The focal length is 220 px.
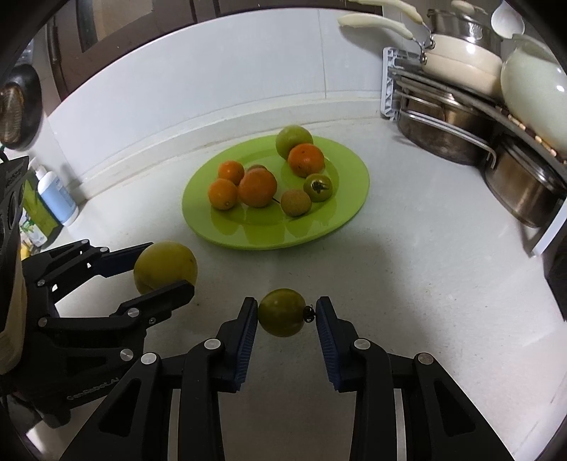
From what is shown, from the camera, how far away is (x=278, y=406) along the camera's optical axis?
4.59 inches

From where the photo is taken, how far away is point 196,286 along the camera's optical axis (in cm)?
18.4

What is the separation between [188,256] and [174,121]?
13.28 inches

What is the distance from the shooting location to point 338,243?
0.197 m

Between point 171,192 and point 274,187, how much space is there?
0.180 metres

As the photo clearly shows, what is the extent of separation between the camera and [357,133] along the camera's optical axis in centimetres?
34.4

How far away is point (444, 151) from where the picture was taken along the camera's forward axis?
0.269 metres

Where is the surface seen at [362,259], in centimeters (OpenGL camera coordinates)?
(6.6, -1.3, -18.3)

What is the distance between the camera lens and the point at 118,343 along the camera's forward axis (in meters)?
0.078

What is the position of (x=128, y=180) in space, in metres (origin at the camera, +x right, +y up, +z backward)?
(-0.332, 0.133, -0.356)

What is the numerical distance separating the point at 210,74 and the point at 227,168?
0.217 m

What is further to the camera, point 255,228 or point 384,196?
point 384,196

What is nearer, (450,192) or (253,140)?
(450,192)

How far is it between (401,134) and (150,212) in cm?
45.3

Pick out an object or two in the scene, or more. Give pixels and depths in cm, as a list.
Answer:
- small green tomato (282,312): 11.4 cm

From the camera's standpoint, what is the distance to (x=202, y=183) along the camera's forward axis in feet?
0.856

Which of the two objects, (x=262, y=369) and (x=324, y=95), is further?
(x=324, y=95)

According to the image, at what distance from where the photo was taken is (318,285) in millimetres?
173
